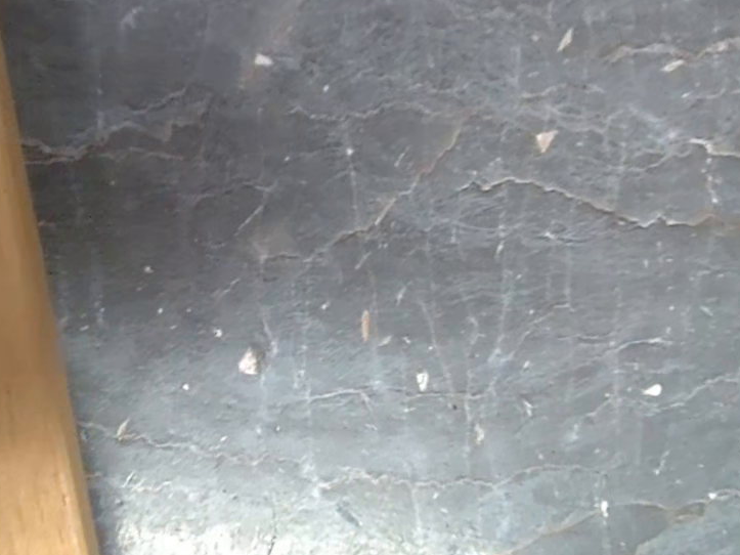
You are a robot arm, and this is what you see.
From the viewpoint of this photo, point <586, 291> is 19.1 cm away.
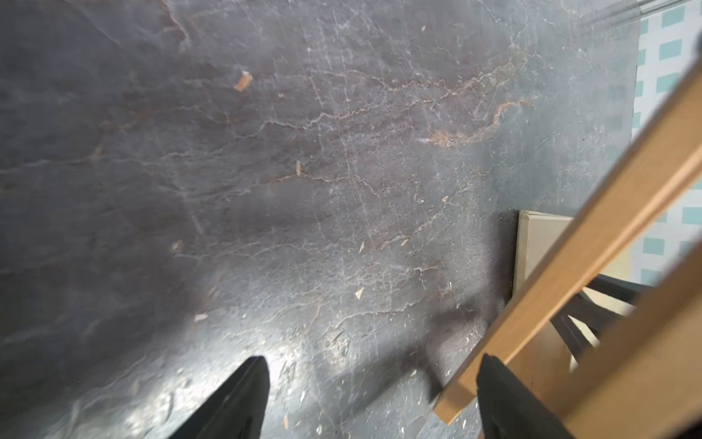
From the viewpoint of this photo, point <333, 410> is 15.0 cm away.
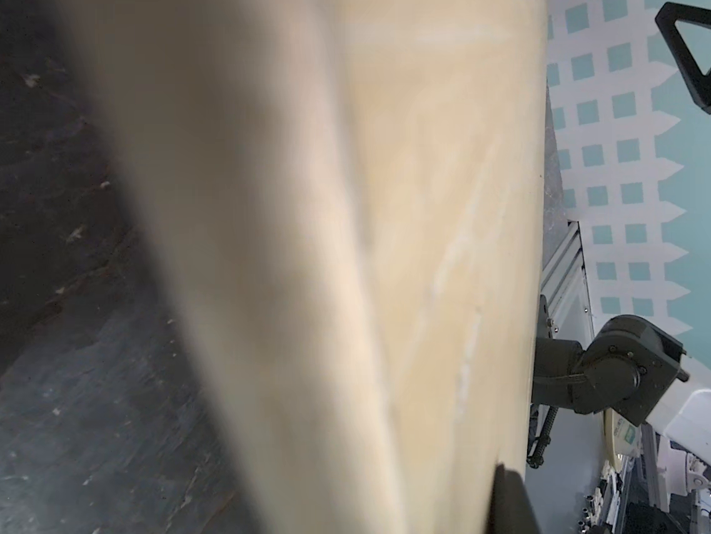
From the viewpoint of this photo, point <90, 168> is 16.4 cm away.
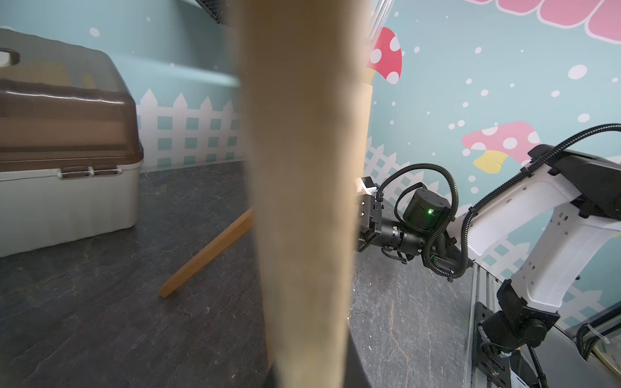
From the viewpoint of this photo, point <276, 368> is 6.4 cm away.
